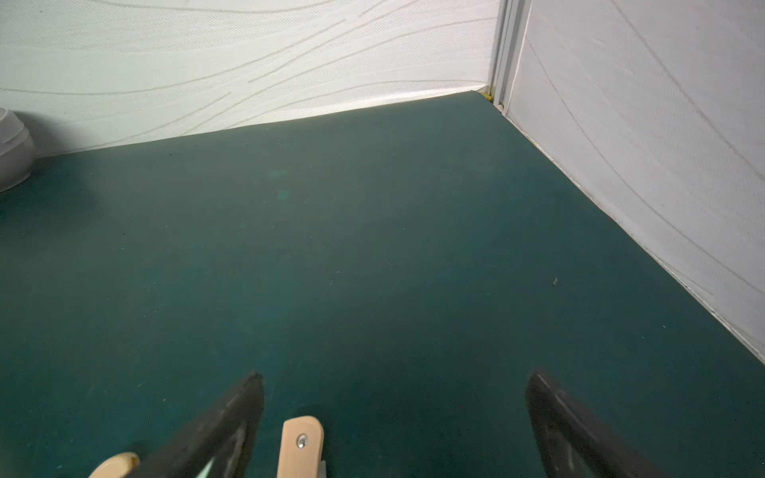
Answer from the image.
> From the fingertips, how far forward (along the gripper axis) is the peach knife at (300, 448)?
1.9 cm
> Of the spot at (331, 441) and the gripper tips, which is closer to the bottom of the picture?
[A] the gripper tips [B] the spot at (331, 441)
B
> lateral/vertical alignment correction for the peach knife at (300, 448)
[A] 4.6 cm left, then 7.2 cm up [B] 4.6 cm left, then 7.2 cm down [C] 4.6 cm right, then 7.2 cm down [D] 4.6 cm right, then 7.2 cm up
B
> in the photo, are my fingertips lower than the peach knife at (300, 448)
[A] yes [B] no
B
